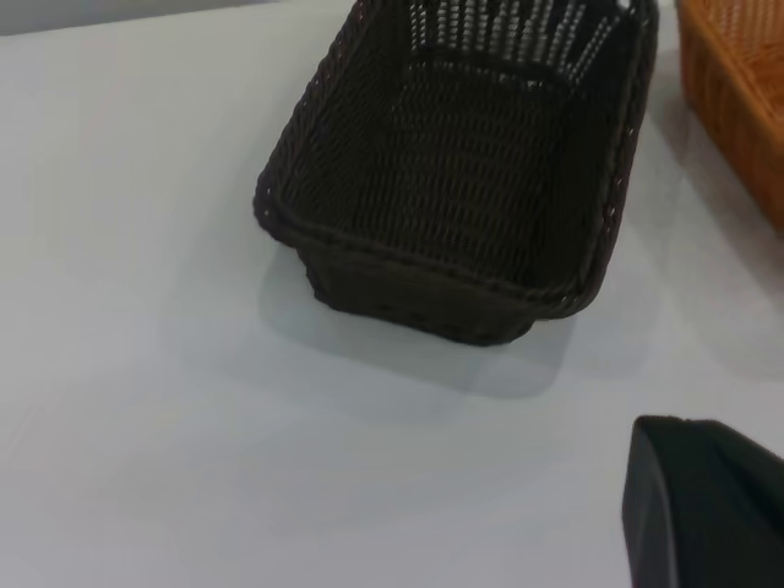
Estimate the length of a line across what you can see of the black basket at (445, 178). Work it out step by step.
Actual size ≈ 20.1 cm
Edge pixels: (294, 112), (626, 186)
Size in the image = √((626 − 294)² + (186 − 112)²) = 340 px
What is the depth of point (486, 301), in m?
0.40
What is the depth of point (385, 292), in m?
0.45
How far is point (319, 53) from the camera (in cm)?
64.2
